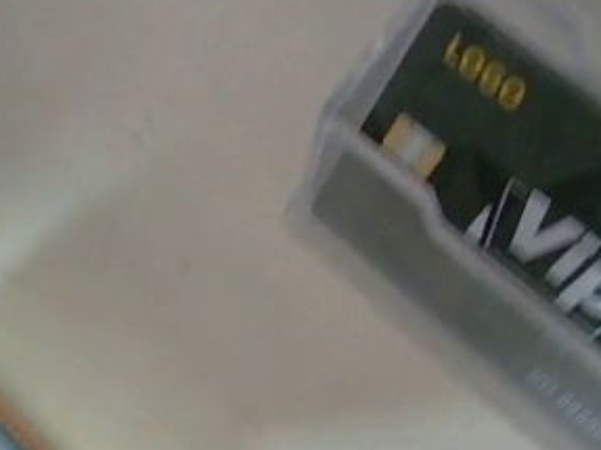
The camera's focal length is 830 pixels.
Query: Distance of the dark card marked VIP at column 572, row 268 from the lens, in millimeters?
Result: 151 mm
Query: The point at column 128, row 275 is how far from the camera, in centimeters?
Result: 19.3 cm
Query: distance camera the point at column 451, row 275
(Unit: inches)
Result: 6.6 in
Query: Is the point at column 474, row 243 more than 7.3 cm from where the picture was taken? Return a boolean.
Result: True
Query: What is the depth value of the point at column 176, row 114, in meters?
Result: 0.196 m
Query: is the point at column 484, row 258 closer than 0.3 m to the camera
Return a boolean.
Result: True
